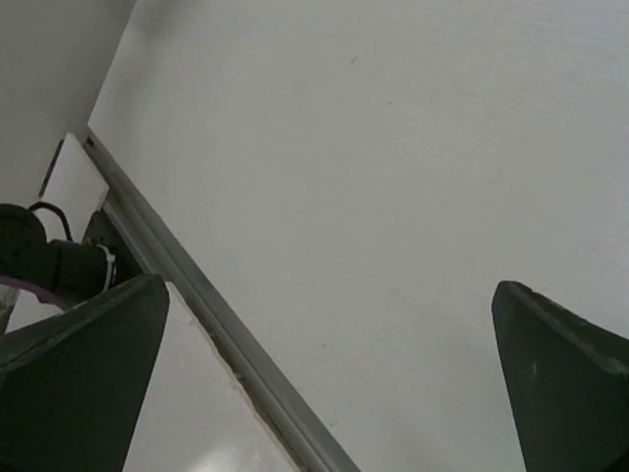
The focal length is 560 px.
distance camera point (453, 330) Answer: About 0.275 m.
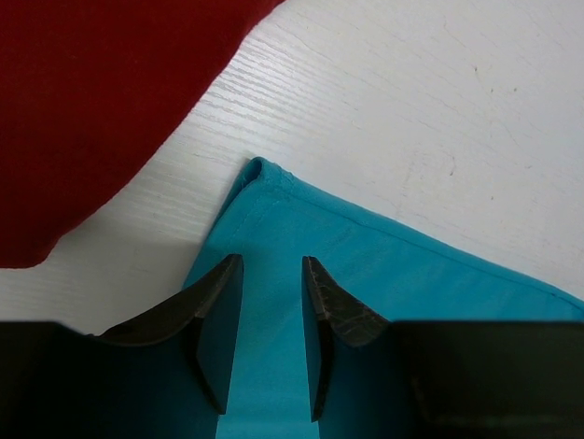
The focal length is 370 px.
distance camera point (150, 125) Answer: About 0.128 m.
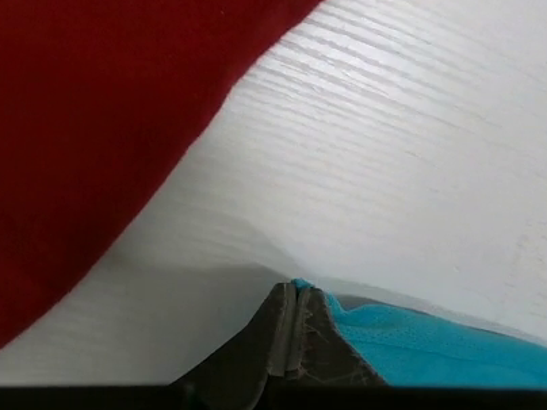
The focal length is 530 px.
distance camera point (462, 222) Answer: About 0.181 m.
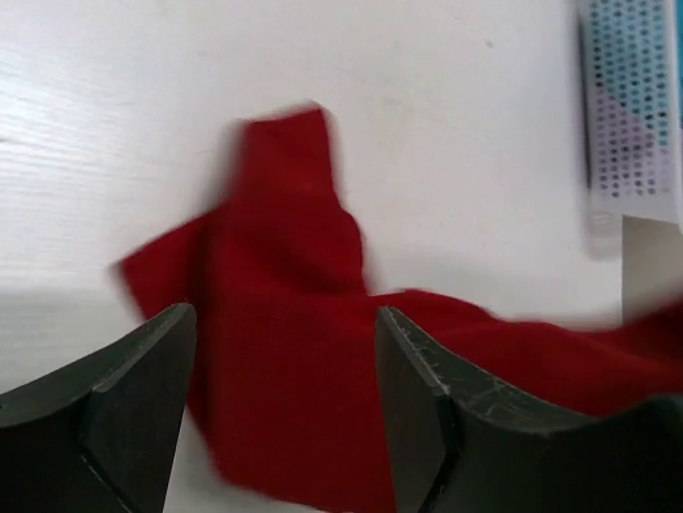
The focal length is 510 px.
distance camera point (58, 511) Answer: About 0.065 m.
